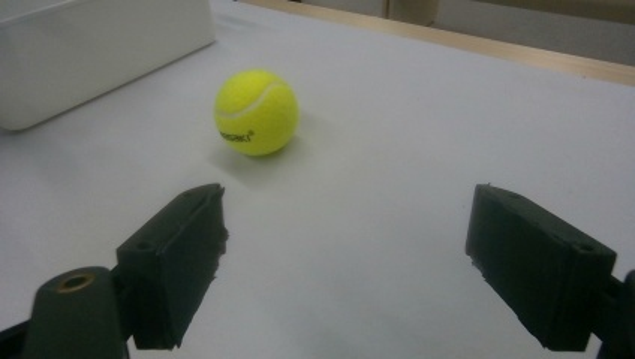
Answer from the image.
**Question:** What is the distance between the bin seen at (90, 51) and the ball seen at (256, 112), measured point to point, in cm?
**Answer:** 24 cm

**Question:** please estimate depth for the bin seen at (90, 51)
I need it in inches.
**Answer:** 13 in

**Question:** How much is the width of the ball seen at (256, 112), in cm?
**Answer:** 6 cm

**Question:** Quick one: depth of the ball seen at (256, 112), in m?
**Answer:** 0.23 m

